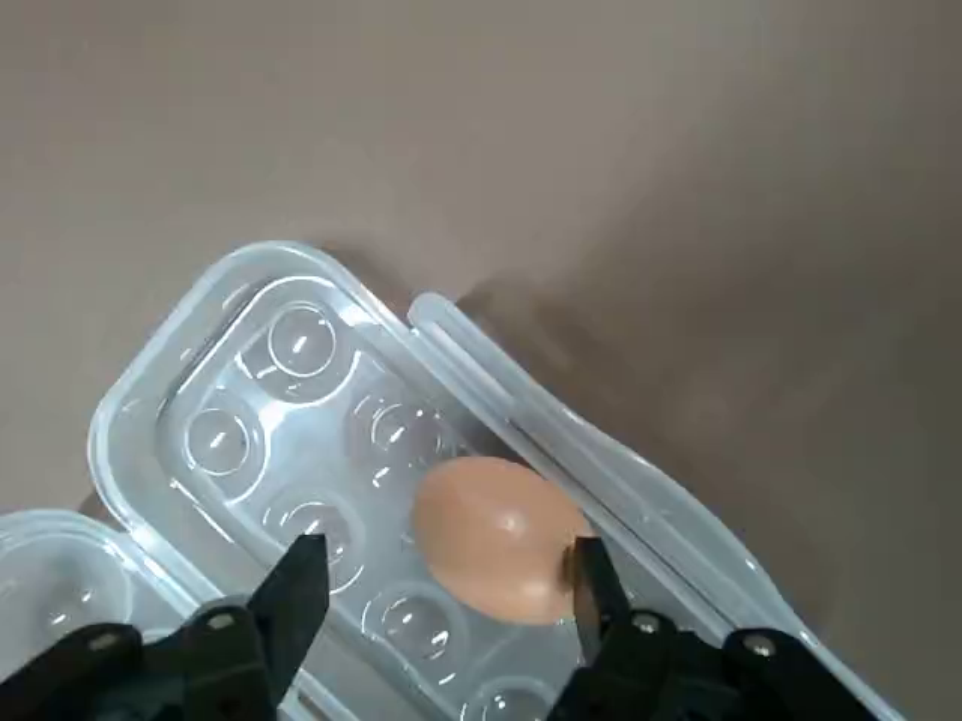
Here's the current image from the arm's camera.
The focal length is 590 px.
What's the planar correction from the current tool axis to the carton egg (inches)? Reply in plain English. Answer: 0.5 inches to the right and 0.1 inches up in the tool frame.
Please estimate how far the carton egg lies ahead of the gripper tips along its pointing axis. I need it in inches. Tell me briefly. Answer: 0.2 inches ahead.
